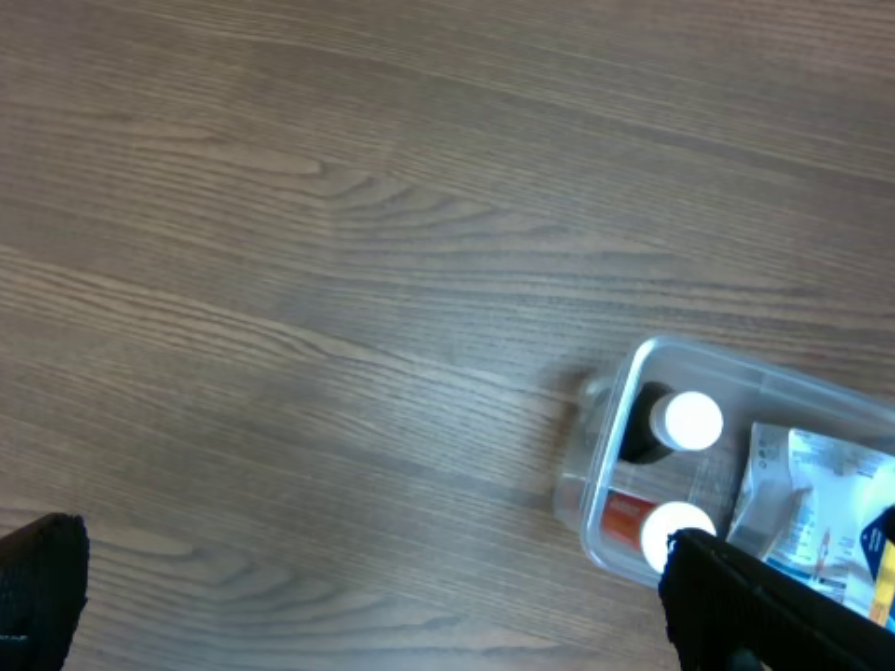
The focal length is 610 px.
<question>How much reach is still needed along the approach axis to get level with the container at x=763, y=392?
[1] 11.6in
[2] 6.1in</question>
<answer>1</answer>
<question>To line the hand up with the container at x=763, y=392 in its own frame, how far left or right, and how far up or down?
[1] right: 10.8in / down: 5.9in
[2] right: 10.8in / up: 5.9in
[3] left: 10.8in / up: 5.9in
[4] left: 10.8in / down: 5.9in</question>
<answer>1</answer>
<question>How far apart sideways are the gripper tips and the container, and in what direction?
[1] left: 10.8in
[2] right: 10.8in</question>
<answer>2</answer>
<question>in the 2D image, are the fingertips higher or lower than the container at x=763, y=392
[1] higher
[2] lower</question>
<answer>2</answer>
